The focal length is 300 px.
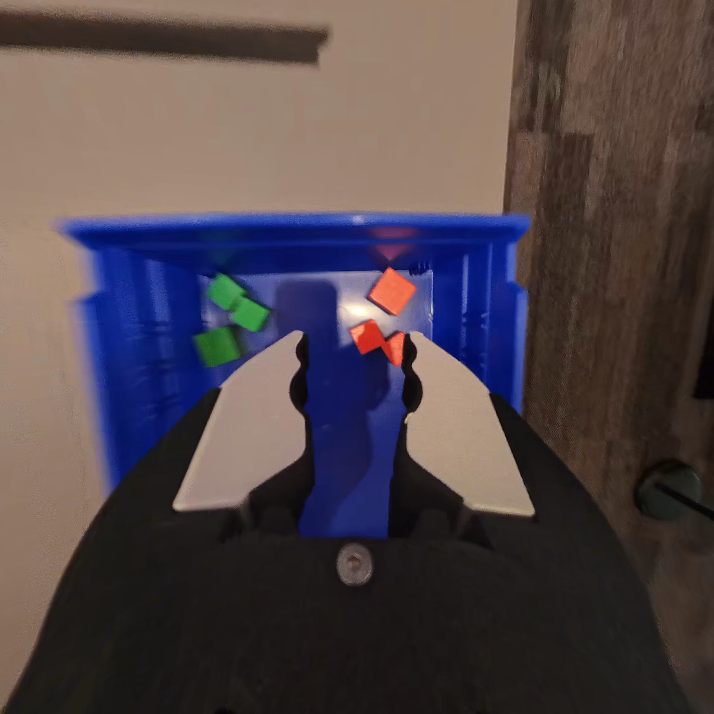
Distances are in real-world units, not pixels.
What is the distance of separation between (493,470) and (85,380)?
30.3cm

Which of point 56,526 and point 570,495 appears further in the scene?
point 56,526

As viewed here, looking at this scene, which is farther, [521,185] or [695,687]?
[695,687]

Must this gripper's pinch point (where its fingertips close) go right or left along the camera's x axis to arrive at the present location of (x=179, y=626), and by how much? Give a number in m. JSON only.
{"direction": "left", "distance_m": 0.025}

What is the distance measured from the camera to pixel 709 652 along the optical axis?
1.294m

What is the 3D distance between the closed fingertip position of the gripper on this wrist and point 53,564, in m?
0.350

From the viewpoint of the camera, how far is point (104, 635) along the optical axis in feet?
0.142

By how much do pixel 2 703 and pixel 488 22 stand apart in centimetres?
71.6

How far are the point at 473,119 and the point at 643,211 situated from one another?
3.898 feet

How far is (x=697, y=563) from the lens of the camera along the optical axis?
1222 mm

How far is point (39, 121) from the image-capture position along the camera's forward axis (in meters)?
0.208

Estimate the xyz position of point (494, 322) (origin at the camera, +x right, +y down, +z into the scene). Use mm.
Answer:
(78, -20, 170)

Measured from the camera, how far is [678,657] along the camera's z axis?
1287 mm

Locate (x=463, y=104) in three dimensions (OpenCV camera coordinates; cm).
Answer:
(8.0, -19.0, 22.6)

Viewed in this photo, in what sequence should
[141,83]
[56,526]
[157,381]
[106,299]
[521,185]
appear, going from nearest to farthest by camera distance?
[106,299] → [157,381] → [141,83] → [56,526] → [521,185]

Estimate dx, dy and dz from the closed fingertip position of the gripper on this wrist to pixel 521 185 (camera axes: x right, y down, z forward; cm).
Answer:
(52.2, -53.4, 80.4)

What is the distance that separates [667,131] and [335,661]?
155.2 centimetres

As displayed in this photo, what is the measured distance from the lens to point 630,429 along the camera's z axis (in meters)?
1.113

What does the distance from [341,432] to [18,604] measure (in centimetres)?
32.7

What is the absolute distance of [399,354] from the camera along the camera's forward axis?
23.2cm

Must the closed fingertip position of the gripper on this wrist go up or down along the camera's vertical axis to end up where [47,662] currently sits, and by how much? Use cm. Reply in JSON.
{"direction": "down", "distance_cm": 5.2}

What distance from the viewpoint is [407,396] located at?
106 millimetres

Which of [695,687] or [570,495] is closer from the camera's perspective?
[570,495]

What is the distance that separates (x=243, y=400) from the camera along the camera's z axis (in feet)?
0.288

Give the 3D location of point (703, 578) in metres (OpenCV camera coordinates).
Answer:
(1.427, 0.914, 1.236)

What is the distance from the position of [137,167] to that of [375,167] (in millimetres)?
174

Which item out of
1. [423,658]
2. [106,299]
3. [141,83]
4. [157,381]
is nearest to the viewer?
[423,658]
